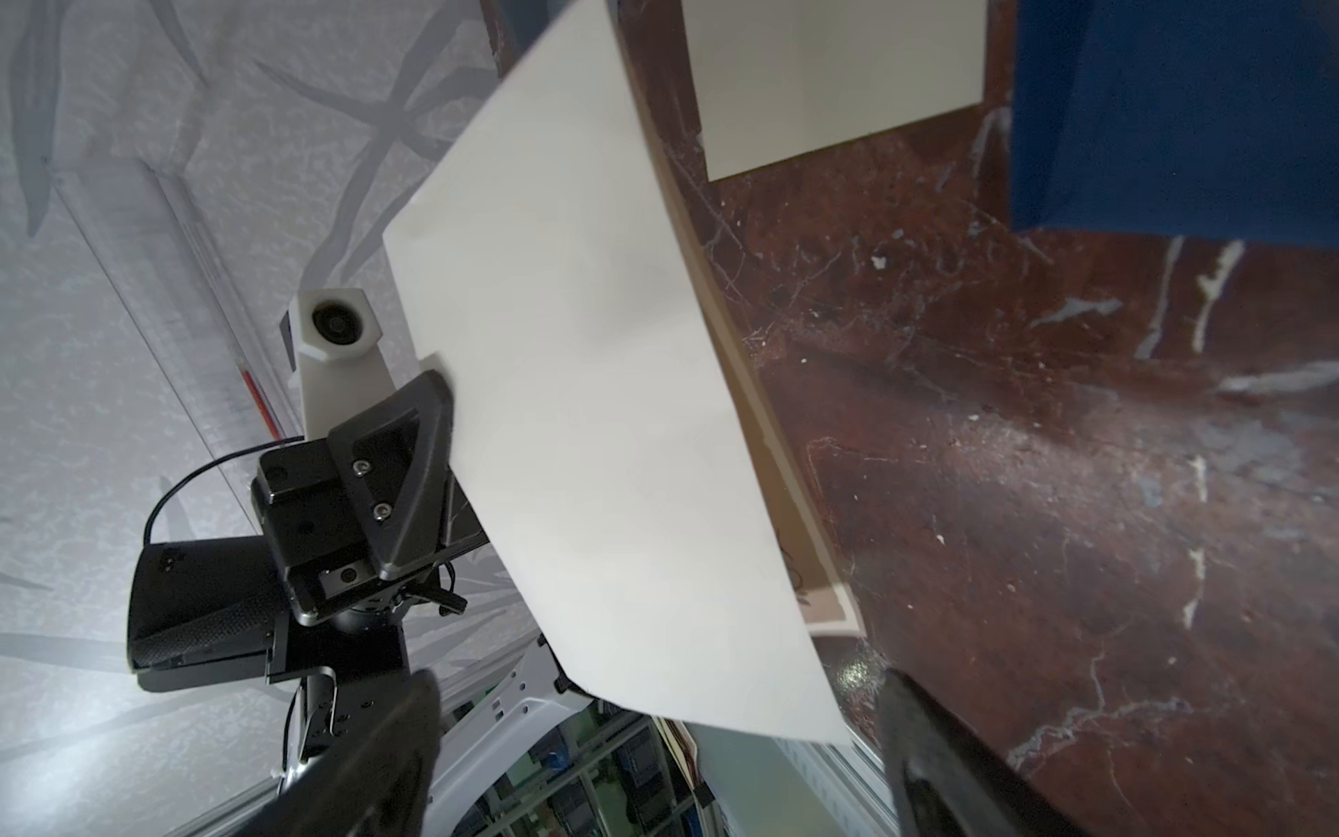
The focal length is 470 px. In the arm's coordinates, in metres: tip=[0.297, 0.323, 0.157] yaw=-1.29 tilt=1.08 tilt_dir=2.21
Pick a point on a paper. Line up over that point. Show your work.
Paper: pixel (602, 466)
Where the gripper would land: (1071, 421)
Gap right in the image ≈ -0.058 m
Gap up in the image ≈ -0.004 m
Image right, in the arm's axes = (cos(yaw), sin(yaw)) = (cos(-1.29), sin(-1.29)) = (0.277, -0.961)
Image up, in the arm's axes = (-sin(yaw), cos(yaw)) = (0.961, 0.277)
Move = gap right × image right + gap up × image up = -0.058 × (0.277, -0.961) + (-0.004) × (0.961, 0.277) = (-0.020, 0.055) m
New position = tip + move = (0.297, 0.323) + (-0.020, 0.055) = (0.277, 0.378) m
Length of the move = √((-0.020)² + 0.055²) = 0.059 m
Lined up already (within 0.02 m)? 0.059 ≥ 0.02, so no
